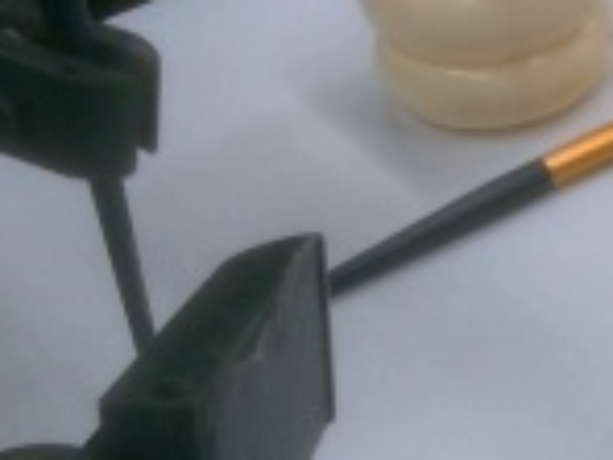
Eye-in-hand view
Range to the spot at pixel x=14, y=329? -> 13.6 in.
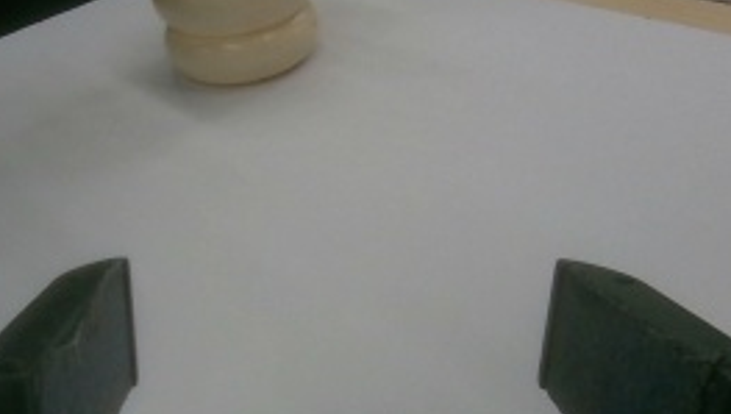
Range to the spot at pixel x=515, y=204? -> 11.3 in.
